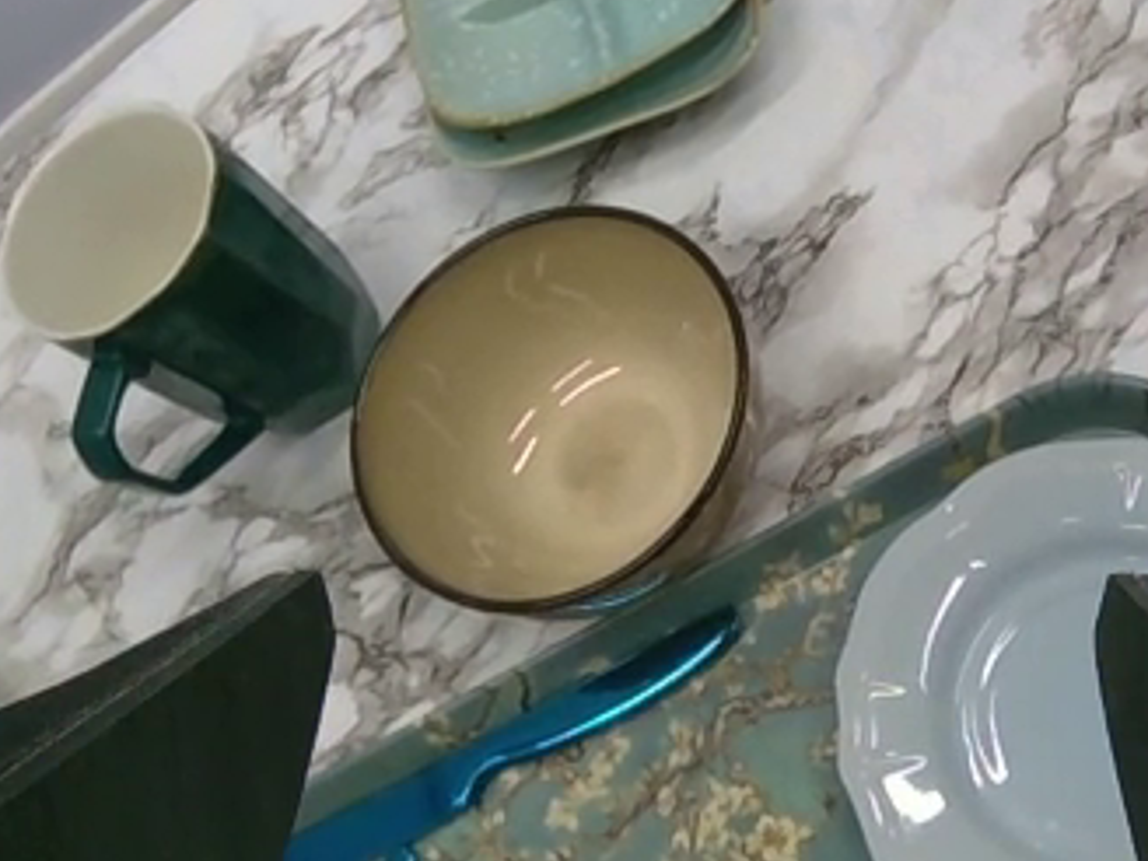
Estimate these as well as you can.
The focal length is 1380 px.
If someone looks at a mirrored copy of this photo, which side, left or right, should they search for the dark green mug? right
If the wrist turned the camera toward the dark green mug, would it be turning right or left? left
